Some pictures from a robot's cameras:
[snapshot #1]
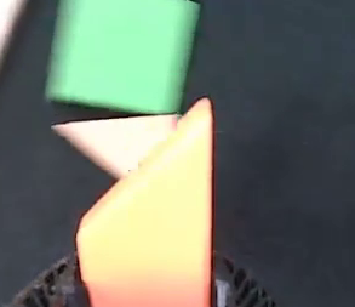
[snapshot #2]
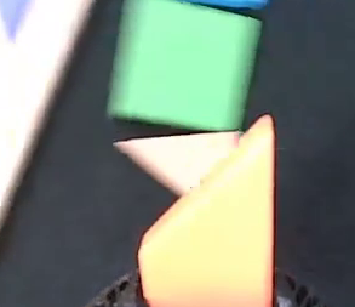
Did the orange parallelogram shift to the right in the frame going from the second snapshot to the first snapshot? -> No
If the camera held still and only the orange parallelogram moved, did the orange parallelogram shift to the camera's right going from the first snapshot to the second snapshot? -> Yes
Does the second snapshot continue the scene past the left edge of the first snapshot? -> Yes
